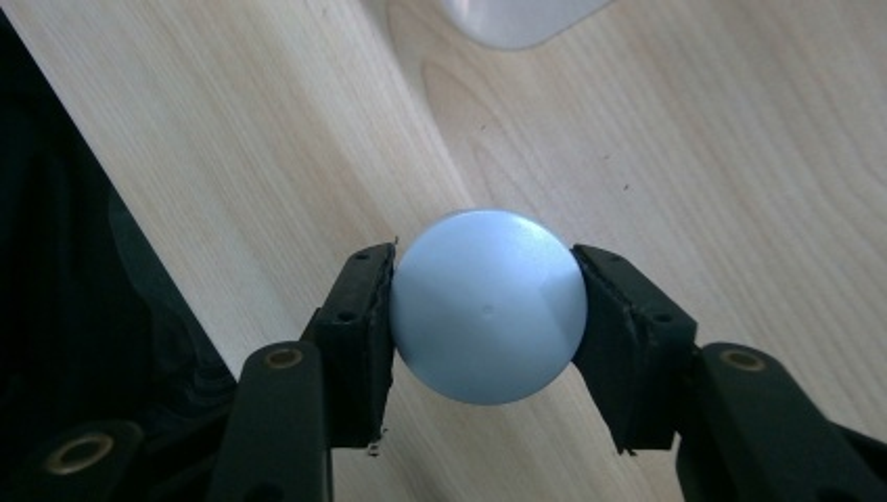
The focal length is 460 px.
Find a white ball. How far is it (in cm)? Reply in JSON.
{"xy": [488, 287], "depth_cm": 8.7}
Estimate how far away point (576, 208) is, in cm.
18.0
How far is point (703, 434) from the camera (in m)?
0.065
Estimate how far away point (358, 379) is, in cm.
7.3
